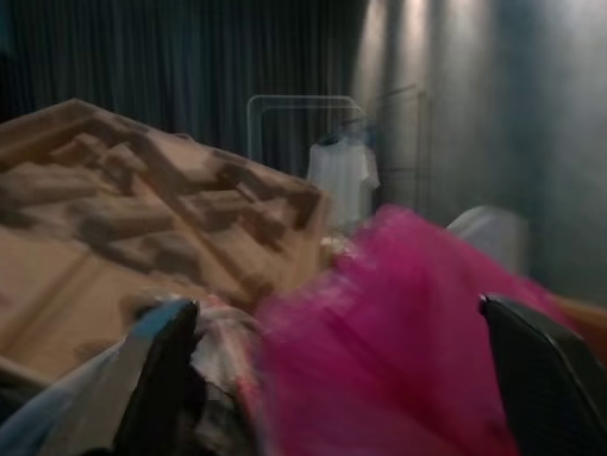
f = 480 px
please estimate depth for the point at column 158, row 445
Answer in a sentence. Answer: From the viewpoint of this photo, the point at column 158, row 445 is 8.3 centimetres away.
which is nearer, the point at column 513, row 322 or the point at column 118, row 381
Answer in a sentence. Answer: Measured from the camera, the closer of the point at column 513, row 322 and the point at column 118, row 381 is the point at column 118, row 381.
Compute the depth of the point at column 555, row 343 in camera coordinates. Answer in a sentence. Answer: The point at column 555, row 343 appears at a camera distance of 8.3 centimetres.
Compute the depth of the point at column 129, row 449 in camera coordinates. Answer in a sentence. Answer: Relative to the camera, the point at column 129, row 449 sits at a depth of 6.9 centimetres.
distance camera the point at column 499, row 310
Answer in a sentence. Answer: The camera's distance to the point at column 499, row 310 comes out to 10.3 centimetres.
